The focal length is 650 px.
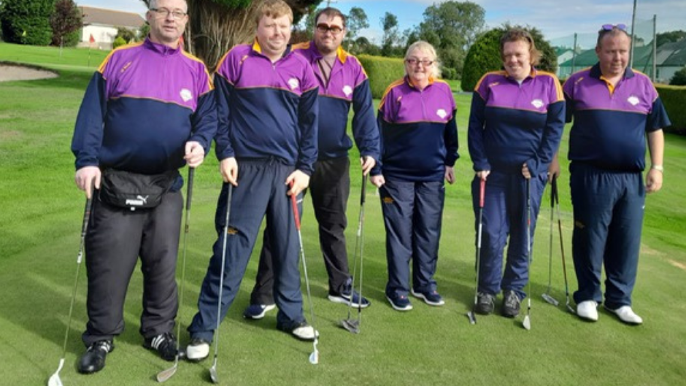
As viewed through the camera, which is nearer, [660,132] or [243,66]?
[243,66]

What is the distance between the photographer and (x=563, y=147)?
1708cm

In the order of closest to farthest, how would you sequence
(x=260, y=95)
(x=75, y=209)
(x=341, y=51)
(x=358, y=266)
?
(x=260, y=95) → (x=341, y=51) → (x=358, y=266) → (x=75, y=209)

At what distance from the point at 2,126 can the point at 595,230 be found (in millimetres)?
11166

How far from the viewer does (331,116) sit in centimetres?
436

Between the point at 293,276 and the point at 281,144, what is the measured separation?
80 centimetres

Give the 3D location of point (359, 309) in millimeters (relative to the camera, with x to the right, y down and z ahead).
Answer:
(103, 746, 4148)

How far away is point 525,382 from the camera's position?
3322mm

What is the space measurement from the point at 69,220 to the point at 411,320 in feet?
13.6

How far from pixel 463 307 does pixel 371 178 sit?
1120 mm

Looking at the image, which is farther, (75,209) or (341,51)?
(75,209)

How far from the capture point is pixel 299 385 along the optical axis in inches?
123

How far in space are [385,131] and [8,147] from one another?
8255 mm

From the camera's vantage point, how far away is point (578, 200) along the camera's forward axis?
4637 millimetres

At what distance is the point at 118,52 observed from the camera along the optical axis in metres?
3.32

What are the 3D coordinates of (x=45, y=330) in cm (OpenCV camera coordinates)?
(-172, 79, 372)

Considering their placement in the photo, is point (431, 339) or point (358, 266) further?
point (358, 266)

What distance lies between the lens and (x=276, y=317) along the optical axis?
4.14 meters

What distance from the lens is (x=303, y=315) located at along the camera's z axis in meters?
3.90

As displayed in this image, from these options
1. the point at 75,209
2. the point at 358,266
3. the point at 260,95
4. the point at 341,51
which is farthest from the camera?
the point at 75,209

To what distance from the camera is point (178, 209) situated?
3592 millimetres

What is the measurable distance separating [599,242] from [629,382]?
1377 mm

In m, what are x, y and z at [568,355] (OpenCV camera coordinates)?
(1.31, 0.94, 3.74)
